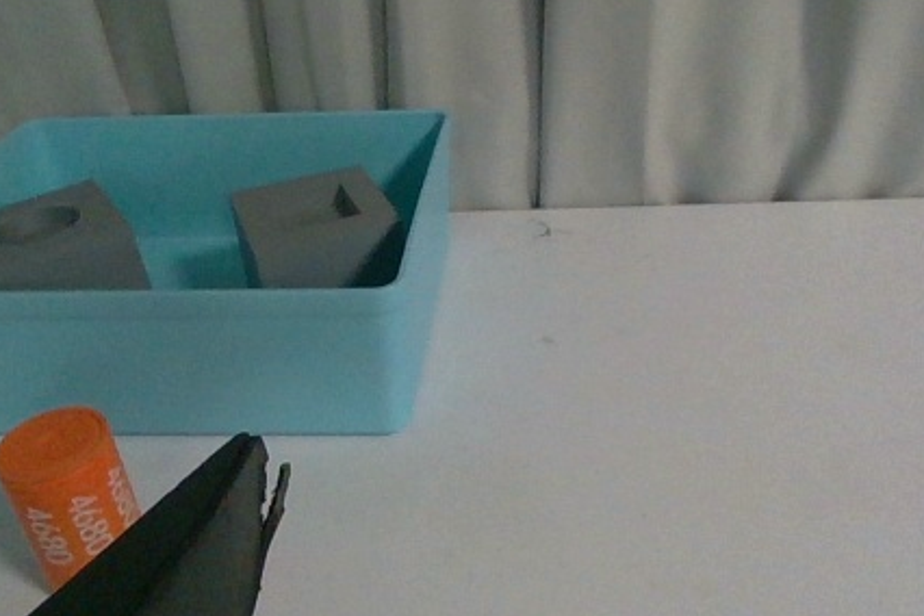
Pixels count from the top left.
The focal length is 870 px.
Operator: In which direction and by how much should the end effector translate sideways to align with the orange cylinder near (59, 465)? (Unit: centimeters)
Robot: 19.8 cm left to line up with the orange cylinder near (59, 465).
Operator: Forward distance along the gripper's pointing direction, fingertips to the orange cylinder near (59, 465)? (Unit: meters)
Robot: The orange cylinder near (59, 465): 0.189 m.
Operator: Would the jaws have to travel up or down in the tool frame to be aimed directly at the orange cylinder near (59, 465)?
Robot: For pointing at the orange cylinder near (59, 465), the required vertical shift in the tool frame is down.
